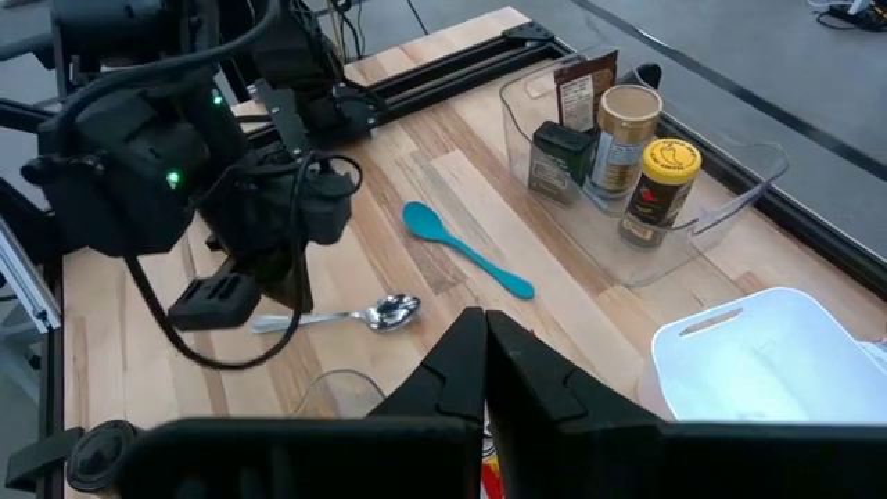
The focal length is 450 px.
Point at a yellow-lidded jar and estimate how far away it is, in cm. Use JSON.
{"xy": [672, 158], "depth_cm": 39.7}
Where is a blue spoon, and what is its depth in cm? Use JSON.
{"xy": [423, 222], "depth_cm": 51.7}
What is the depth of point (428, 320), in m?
0.45
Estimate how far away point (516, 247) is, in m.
0.49
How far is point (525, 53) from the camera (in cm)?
69.1
